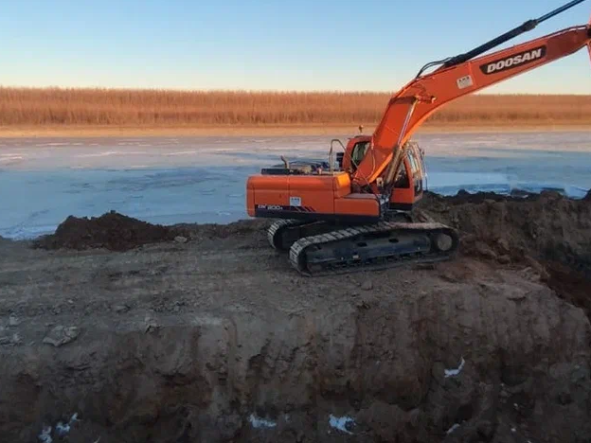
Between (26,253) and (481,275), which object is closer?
(481,275)

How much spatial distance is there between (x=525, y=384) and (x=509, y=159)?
52.4 ft

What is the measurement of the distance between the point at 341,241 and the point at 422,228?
3.72ft

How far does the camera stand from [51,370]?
586 cm

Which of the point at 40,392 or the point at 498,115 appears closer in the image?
the point at 40,392

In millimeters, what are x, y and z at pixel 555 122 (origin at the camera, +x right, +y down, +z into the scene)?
(16978, -6485, 39239)

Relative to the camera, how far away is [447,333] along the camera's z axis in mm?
6758

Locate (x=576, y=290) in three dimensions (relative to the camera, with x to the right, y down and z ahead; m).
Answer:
(3.76, 0.91, 8.14)

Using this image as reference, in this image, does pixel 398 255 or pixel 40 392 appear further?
pixel 398 255

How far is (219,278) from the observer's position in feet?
25.6

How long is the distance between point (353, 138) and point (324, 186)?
1407mm

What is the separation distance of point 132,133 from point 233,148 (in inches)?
348

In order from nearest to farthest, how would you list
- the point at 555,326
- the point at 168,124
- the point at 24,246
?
the point at 555,326, the point at 24,246, the point at 168,124

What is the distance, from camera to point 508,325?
22.5 ft

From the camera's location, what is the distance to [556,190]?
15.5 meters

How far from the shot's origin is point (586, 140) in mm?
26927

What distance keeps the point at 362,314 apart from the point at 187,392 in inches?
79.7

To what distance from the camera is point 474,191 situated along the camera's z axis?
1559cm

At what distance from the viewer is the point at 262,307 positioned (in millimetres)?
6783

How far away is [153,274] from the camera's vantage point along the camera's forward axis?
26.4 ft

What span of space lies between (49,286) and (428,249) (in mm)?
4967

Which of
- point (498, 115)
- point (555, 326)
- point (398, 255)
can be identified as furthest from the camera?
point (498, 115)

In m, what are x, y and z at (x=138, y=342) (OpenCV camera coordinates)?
(-1.57, 1.20, 6.14)
